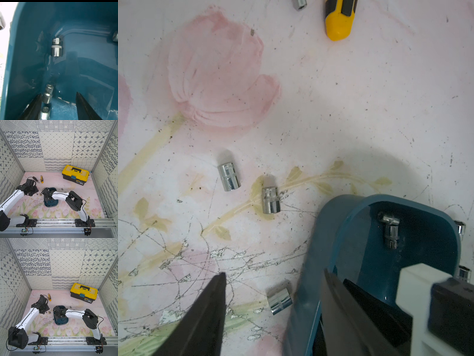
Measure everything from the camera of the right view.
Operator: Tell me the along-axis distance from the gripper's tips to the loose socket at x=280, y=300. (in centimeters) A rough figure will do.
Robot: approx. 8 centimeters
